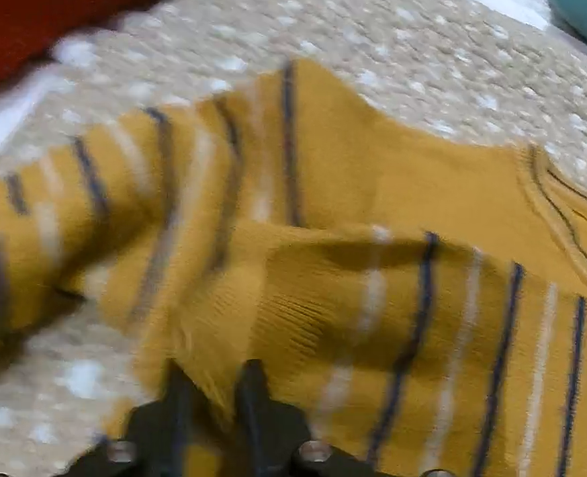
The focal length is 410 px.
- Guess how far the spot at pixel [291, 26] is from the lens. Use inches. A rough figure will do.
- Looks like 11in.
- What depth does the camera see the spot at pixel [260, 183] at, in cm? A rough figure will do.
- It's about 17cm away.
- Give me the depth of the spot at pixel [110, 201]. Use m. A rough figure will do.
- It's 0.14m away.
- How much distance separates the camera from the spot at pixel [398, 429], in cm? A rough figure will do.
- Somewhere near 12cm.
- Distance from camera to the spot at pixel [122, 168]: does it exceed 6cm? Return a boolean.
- true
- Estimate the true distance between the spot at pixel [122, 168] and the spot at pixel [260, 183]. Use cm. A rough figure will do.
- Approximately 6cm.
